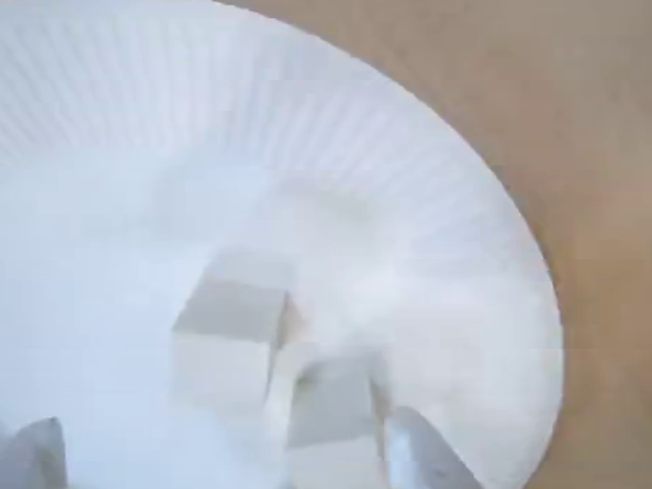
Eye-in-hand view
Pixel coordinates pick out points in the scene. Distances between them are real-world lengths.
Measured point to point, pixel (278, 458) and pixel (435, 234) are 78 millimetres apart.
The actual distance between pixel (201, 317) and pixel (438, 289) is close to 52 millimetres.
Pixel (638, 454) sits 185 millimetres from the camera.
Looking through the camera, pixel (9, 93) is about 150 millimetres away.
